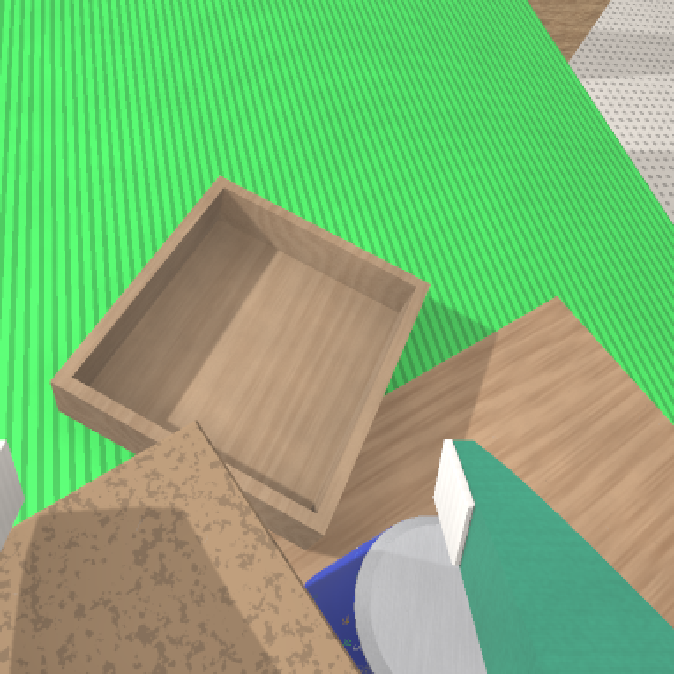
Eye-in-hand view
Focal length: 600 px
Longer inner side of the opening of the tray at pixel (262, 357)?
6.3 in.
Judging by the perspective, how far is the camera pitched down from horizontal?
57 degrees.
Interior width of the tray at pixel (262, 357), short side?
5.6 in.
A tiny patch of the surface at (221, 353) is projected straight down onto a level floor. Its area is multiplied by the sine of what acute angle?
90 degrees.
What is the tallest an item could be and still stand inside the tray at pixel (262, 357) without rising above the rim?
1.3 in.
